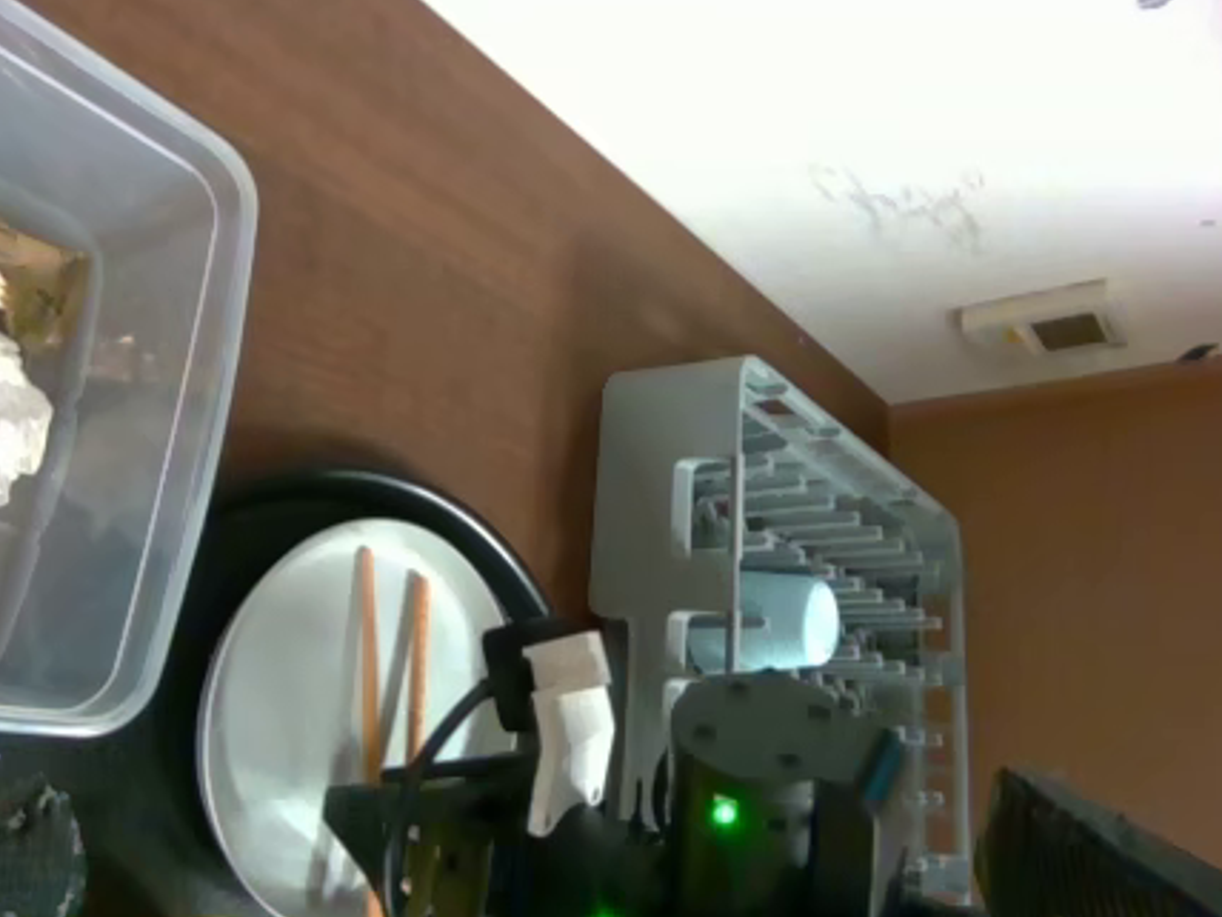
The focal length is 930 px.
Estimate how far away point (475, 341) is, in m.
0.54
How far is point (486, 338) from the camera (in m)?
0.55
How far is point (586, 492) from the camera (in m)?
0.62
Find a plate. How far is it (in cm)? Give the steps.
Pixel: (278, 709)
Endpoints: (245, 884), (413, 527)
Span in the image = sqrt((413 - 245)**2 + (884 - 527)**2) = 395 px
Physical span ~ 17.5 cm
Distance = focal length * physical span / span in the image = 930 * 17.5 / 395 = 41.2 cm
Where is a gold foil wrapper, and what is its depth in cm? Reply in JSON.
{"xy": [15, 272], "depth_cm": 31.1}
